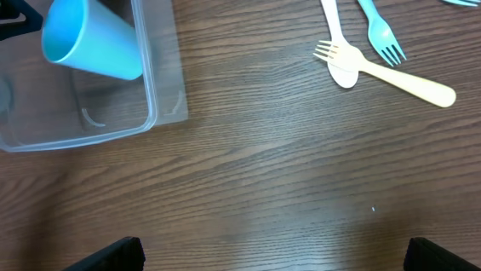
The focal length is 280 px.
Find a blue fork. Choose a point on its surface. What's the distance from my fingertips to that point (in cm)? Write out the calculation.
Where the fingertips would meet: pixel (269, 253), depth ≈ 9.5 cm
Blue fork: pixel (383, 39), depth ≈ 29.7 cm
Forward = object depth - fingertip depth = 29.7 - 9.5 = 20.2 cm
Right of the fingertips ≈ 12.3 cm
Down from the fingertips ≈ -15.6 cm
Total distance = √(forward² + right² + down²) = √(20.2² + 12.3² + (-15.6)²) = 28.3 cm
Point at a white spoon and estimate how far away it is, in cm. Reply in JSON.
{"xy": [345, 77], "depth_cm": 30.5}
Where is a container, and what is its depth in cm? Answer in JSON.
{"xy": [71, 107], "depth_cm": 37.9}
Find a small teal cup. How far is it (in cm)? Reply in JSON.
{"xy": [89, 42], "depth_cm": 23.6}
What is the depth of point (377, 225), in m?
0.328
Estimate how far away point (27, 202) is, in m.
0.407
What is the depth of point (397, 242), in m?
0.326
